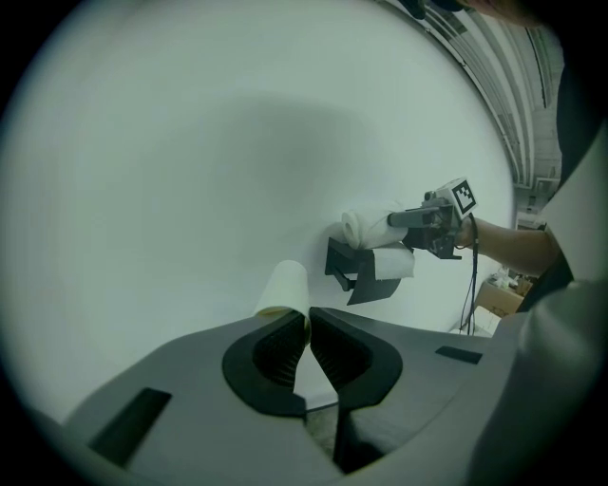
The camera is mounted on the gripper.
Question: depth from camera for the holder
Answer: 13.4 inches.

